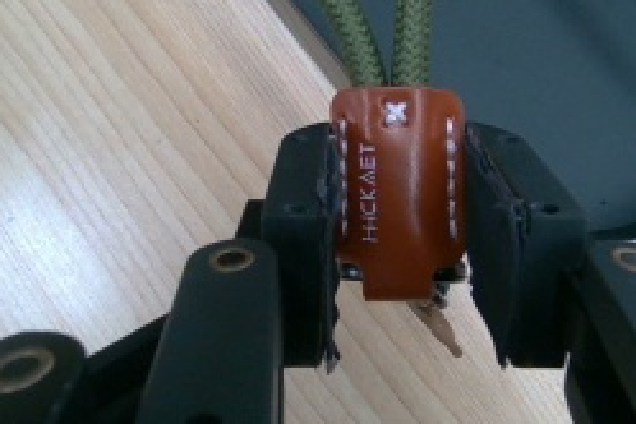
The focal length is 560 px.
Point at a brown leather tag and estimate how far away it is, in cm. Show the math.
Position in the image: (399, 123)
Endpoints: (398, 88), (398, 300)
Apparent size = 300 - 88 = 212 px
True size ~ 3.7 cm
Depth = focal length * true size / apparent size = 560 * 3.7 / 212 = 9.8 cm
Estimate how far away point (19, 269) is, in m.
0.231
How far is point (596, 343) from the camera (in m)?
0.069
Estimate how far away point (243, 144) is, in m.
0.229
